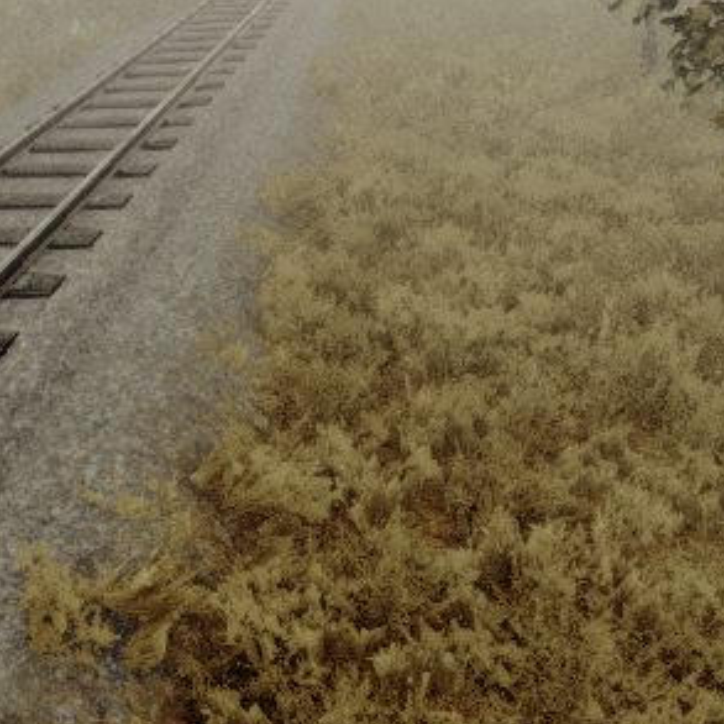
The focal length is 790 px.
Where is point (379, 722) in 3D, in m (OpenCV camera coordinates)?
(0.05, 1.61, 3.59)

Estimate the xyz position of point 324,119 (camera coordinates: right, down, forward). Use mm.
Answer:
(-649, -3682, 12202)

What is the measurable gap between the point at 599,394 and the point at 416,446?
1.34 m

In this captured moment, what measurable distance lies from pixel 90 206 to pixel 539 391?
5178 millimetres

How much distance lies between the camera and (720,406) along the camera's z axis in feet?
19.1

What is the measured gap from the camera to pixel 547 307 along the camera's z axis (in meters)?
7.28

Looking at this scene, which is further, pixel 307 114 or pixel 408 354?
pixel 307 114

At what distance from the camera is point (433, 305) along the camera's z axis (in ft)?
23.8

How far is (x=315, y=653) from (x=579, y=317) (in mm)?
4415

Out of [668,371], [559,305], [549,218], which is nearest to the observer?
[668,371]

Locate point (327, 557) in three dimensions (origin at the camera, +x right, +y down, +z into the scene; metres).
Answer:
(-0.25, 1.24, 5.07)

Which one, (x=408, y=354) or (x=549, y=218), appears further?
(x=549, y=218)

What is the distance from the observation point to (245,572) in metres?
4.41

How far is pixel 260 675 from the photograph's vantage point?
155 inches

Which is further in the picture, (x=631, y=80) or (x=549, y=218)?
(x=631, y=80)

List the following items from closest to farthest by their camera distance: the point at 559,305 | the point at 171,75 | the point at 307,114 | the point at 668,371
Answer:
the point at 668,371 < the point at 559,305 < the point at 307,114 < the point at 171,75

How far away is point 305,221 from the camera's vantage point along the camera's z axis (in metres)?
9.17

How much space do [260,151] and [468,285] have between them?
4.41 metres

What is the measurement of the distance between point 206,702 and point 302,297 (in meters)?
4.00

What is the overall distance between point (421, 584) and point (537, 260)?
438 cm

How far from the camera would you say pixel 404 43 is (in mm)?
16516

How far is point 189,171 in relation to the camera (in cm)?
950

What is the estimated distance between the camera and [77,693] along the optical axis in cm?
362
